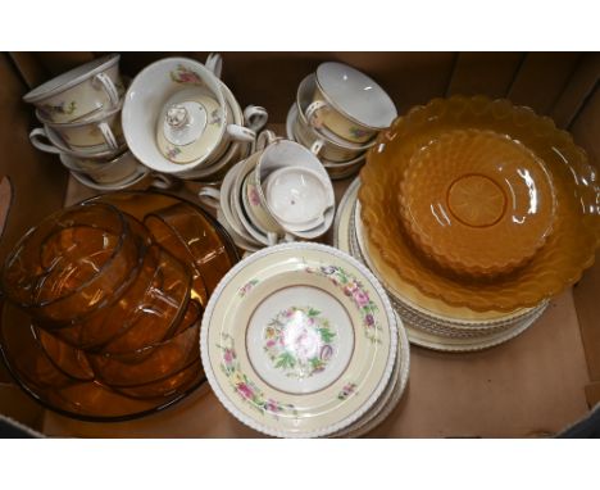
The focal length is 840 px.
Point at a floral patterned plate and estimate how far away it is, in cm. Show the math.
Location: (298, 341)
Edges: (221, 398), (380, 285)
Apparent size = sqrt((380 - 221)**2 + (398 - 285)**2) = 195 px
Real size ~ 16.8 cm
Distance from the camera = focal length * real size / apparent size = 840 * 16.8 / 195 = 72.4 cm
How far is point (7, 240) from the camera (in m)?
0.77
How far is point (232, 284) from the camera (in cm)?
72.7
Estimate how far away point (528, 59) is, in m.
0.78
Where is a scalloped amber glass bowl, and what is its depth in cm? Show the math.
Location: (477, 202)
Edges: (404, 173), (550, 230)
Apparent size = sqrt((550 - 404)**2 + (230 - 173)**2) = 157 px
Real size ~ 14.3 cm
Distance from the camera = focal length * real size / apparent size = 840 * 14.3 / 157 = 76.5 cm
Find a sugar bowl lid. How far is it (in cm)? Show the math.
Location: (190, 126)
Edges: (171, 160), (208, 91)
Apparent size = sqrt((208 - 171)**2 + (160 - 91)**2) = 78 px
Real size ~ 7.4 cm
Distance from the camera = focal length * real size / apparent size = 840 * 7.4 / 78 = 79.7 cm
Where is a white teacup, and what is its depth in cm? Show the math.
Location: (180, 116)
Edges: (131, 85), (253, 141)
Apparent size = sqrt((253 - 131)**2 + (141 - 85)**2) = 134 px
Real size ~ 12.6 cm
Distance from the camera = focal length * real size / apparent size = 840 * 12.6 / 134 = 79.0 cm
